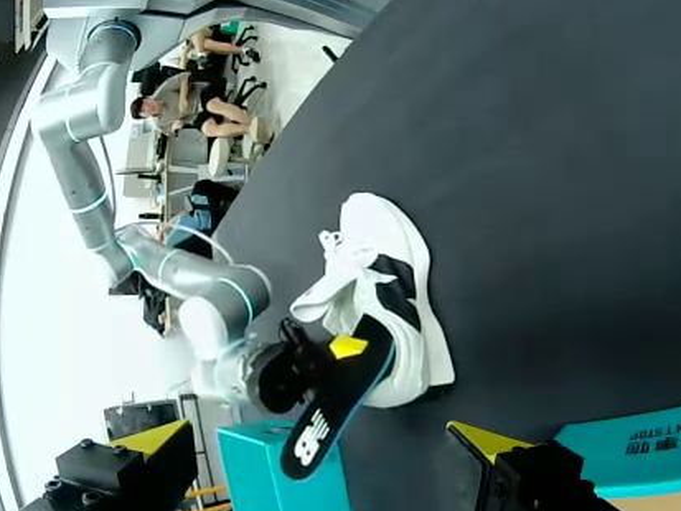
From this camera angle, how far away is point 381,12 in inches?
19.82

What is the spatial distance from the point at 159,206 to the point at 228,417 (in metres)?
2.154

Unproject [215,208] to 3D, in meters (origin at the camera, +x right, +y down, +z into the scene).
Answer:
(-0.940, -0.372, 2.510)

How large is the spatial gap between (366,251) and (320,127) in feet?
1.126

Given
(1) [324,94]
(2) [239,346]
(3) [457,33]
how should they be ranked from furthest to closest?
(1) [324,94] → (2) [239,346] → (3) [457,33]

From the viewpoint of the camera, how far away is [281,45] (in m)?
2.692

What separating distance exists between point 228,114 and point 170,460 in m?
3.033

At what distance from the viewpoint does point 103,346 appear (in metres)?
2.525

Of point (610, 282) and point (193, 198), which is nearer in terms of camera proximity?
point (610, 282)

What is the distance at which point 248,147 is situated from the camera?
2.984 metres

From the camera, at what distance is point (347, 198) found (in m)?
0.579

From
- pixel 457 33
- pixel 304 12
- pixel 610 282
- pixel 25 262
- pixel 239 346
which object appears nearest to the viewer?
pixel 610 282

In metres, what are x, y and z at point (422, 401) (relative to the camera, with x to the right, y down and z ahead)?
(0.111, 0.189, 0.421)

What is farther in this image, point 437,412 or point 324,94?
point 324,94

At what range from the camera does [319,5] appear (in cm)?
71.7

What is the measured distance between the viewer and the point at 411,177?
462 millimetres

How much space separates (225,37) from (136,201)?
2255 millimetres

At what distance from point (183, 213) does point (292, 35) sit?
175.7 centimetres

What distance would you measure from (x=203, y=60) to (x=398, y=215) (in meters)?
3.568

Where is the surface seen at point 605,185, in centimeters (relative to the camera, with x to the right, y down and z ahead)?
(24.7, -7.4, 25.2)

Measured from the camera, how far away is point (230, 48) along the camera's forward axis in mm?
3121

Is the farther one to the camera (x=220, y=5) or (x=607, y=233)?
(x=220, y=5)

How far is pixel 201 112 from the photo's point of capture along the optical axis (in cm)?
279.2
